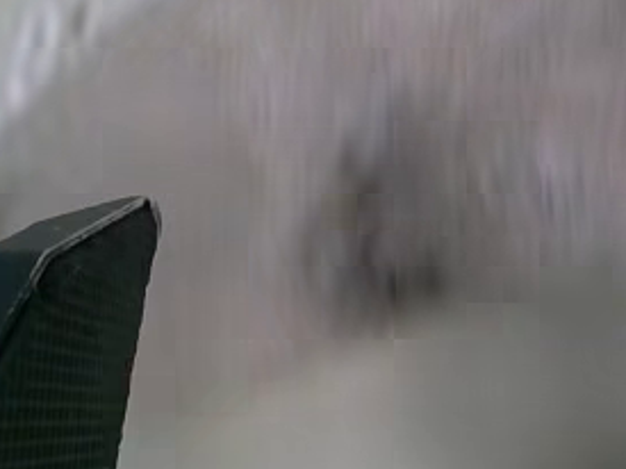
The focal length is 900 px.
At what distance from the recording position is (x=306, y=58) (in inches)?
5.44

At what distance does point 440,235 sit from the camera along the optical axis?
0.109 meters

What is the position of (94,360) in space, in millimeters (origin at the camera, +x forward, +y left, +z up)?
(84, 19, -11)

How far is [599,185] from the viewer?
95 mm

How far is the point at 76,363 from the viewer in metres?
0.079

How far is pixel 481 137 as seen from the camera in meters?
0.106

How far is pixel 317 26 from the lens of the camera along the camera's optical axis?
5.43 inches

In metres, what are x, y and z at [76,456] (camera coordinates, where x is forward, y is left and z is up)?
(0.078, 0.020, -0.018)

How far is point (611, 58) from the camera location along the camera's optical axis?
96mm

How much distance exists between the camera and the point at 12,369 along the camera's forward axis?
0.068 metres

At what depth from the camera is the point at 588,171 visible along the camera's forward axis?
3.79 inches

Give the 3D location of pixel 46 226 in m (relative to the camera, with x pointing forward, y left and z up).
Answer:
(0.087, 0.025, 0.001)
